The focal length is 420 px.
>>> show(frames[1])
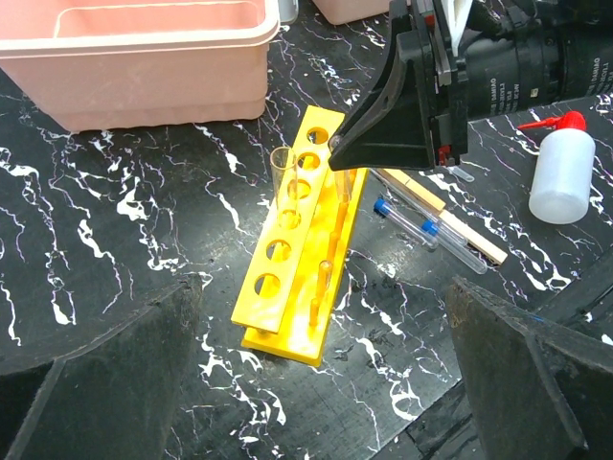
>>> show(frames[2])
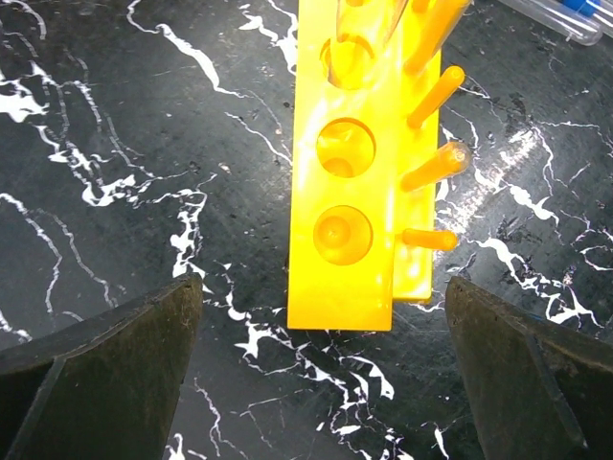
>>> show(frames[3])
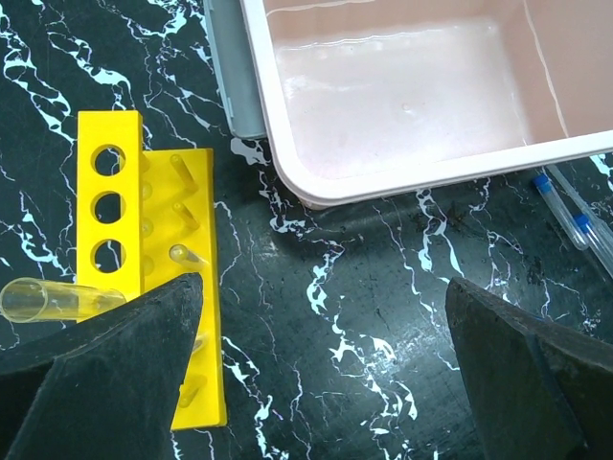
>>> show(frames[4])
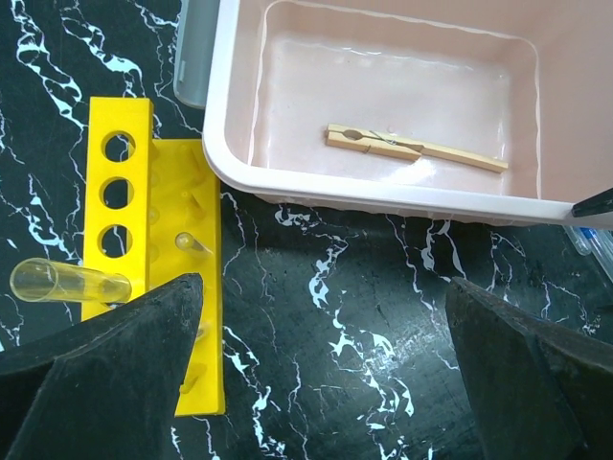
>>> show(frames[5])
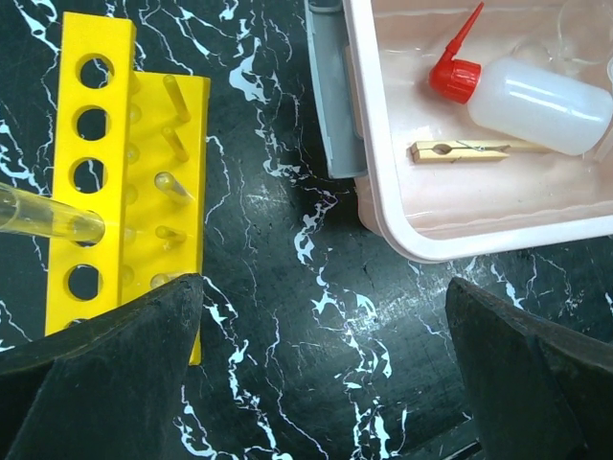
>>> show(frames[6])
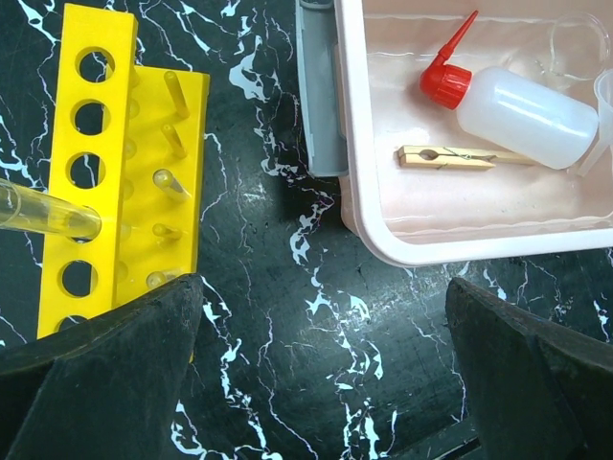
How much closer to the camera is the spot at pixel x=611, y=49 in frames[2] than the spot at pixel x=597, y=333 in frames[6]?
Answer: 6.4 inches
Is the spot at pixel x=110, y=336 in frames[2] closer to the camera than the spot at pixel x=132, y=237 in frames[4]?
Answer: Yes
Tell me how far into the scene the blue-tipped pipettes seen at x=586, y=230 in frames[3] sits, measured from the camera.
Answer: About 15.3 inches
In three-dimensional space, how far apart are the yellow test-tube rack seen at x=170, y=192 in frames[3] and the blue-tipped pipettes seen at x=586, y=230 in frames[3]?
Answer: About 15.4 inches
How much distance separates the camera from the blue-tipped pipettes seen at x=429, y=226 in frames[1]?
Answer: About 17.9 inches
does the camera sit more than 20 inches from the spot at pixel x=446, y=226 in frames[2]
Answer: No
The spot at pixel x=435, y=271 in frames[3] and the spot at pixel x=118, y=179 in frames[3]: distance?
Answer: About 10.7 inches
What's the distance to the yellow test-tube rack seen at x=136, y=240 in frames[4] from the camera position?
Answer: About 10.8 inches
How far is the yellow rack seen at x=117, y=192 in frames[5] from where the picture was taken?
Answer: About 10.0 inches
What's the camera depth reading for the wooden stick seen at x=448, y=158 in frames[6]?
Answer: About 14.3 inches
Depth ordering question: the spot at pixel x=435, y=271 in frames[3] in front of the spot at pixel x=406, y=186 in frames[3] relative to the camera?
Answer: No
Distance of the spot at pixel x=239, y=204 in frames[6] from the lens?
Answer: About 13.8 inches
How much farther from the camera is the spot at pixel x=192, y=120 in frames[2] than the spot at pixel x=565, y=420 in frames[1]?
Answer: 6.7 inches
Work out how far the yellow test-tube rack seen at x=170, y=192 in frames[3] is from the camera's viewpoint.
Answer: About 14.0 inches
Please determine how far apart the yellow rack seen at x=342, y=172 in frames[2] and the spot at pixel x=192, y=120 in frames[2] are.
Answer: About 4.9 inches
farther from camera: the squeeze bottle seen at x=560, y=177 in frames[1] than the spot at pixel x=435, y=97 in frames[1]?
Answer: Yes
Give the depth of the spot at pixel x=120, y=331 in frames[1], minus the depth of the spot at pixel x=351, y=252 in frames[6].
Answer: -10.6 inches
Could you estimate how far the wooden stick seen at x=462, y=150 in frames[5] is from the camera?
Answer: About 14.2 inches
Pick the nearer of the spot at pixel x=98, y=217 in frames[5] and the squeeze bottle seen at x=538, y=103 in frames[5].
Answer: The spot at pixel x=98, y=217 in frames[5]
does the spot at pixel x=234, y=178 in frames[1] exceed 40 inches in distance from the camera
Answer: No
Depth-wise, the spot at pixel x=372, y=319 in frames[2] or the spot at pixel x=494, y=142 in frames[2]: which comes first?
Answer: The spot at pixel x=372, y=319 in frames[2]
